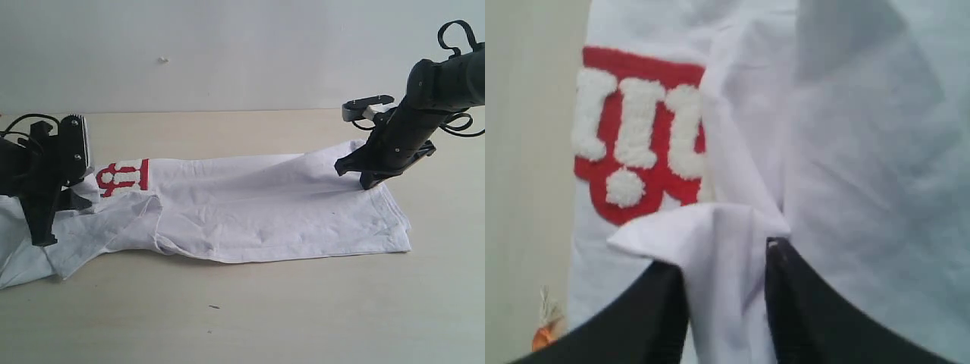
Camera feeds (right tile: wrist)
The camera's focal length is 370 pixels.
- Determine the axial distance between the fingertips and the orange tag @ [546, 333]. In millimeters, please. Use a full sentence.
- In the pointing direction, the distance still to close between the jaws and the orange tag @ [546, 333] is 94 millimeters.
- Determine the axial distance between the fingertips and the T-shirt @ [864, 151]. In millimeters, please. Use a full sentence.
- In the pointing direction, the distance still to close between the jaws and the T-shirt @ [864, 151] is 19 millimeters.
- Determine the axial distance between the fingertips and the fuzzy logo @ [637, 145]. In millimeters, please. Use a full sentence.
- In the pointing direction, the distance still to close between the jaws and the fuzzy logo @ [637, 145] is 81 millimeters.
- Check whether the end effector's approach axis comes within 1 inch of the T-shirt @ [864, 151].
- No.
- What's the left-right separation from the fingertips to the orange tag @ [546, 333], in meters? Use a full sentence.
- Centering the tool tip on the orange tag @ [546, 333] calls for a sideways translation of 0.121 meters left.
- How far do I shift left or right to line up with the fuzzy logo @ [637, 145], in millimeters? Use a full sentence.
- The arm's lateral step to align the jaws with the fuzzy logo @ [637, 145] is 47 millimeters left.
